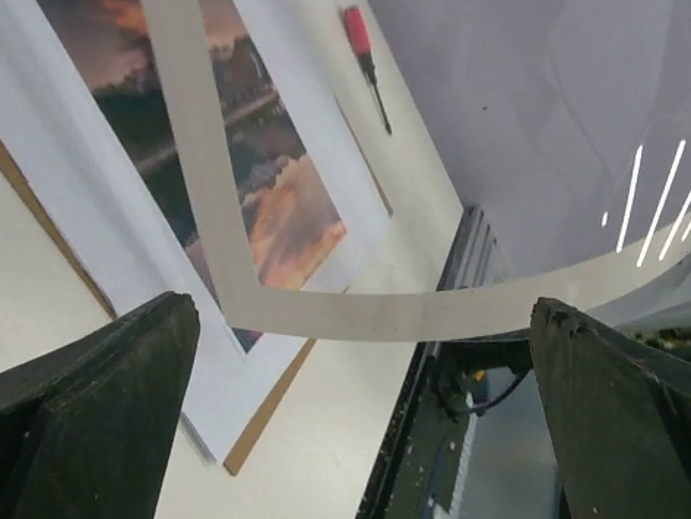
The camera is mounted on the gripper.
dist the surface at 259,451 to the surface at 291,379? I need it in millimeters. About 65 mm apart.
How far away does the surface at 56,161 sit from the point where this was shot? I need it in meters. Around 0.337 m.
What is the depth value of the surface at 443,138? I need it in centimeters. About 91.4 cm from the camera.
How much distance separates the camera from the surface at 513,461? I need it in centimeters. The surface at 513,461 sits about 82.5 cm away.
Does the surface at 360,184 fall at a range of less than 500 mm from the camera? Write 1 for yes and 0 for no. 0
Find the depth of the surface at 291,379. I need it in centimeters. The depth is 46.8 cm.
